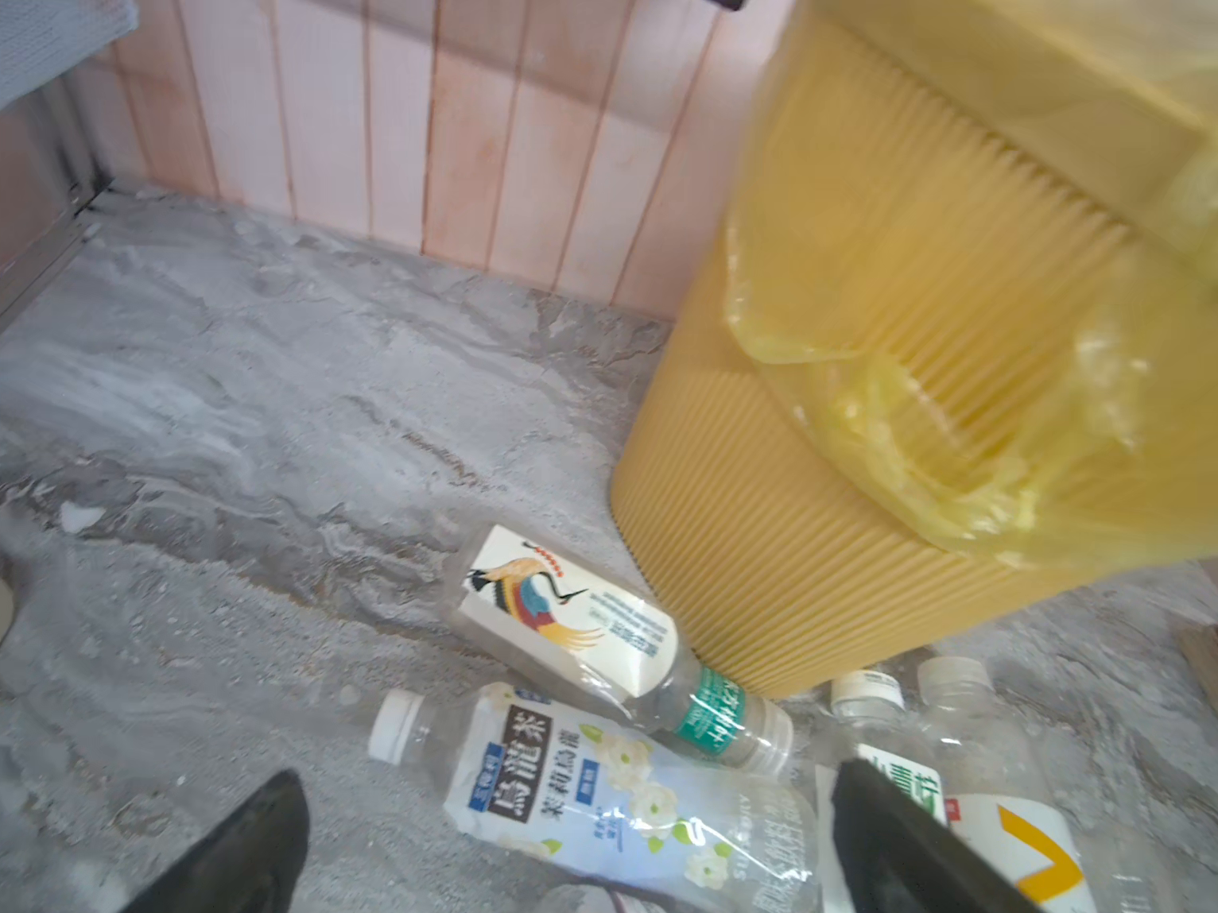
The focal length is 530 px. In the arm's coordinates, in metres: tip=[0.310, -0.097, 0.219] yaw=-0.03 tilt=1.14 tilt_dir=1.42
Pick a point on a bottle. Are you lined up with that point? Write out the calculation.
Bottle: pixel (572, 628)
Where the gripper would land if lowered vertically: (450, 887)
Error right in the picture ≈ 0.045 m
Error up in the picture ≈ 0.100 m
Picture right, in the arm's axes = (cos(yaw), sin(yaw)) = (cos(-0.03), sin(-0.03)) = (1.000, -0.030)
Picture up, in the arm's axes = (-sin(yaw), cos(yaw)) = (0.030, 1.000)
Move = error right · picture right + error up · picture up = 0.045 · (1.000, -0.030) + 0.100 · (0.030, 1.000) = (0.048, 0.099) m
Goal = tip + move = (0.310, -0.097) + (0.048, 0.099) = (0.358, 0.002) m
Length of the move = √(0.048² + 0.099²) = 0.110 m
Lined up (within 0.02 m)? 0.110 ≥ 0.02, so no
